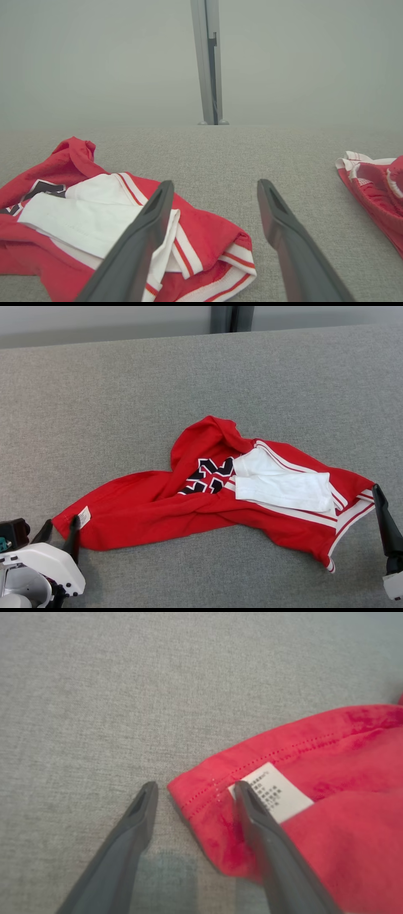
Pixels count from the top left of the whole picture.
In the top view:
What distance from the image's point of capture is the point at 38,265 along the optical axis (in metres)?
0.165

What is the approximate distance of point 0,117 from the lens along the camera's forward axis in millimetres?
846

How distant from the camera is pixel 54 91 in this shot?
75.2 centimetres

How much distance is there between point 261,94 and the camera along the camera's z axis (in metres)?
0.657

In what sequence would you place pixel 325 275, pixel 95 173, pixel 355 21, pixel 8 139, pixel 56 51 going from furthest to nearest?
pixel 56 51, pixel 355 21, pixel 8 139, pixel 95 173, pixel 325 275

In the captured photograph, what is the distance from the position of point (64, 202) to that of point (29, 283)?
8.0 centimetres

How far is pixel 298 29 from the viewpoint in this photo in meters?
0.553

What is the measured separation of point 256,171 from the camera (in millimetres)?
276

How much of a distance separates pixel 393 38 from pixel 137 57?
706 mm

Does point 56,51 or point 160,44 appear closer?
point 160,44

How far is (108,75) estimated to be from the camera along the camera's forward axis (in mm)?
697

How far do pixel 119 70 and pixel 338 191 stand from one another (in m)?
0.682

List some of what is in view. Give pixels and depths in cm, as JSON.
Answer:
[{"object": "jersey", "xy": [204, 239], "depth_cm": 17.2}]

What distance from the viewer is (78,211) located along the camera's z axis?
7.28 inches

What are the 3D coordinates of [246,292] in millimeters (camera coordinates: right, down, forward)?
(35, 114, 156)

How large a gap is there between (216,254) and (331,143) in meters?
0.276

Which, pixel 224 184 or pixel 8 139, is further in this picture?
pixel 8 139

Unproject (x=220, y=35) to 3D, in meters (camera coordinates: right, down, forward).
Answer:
(0.051, -0.320, 0.596)
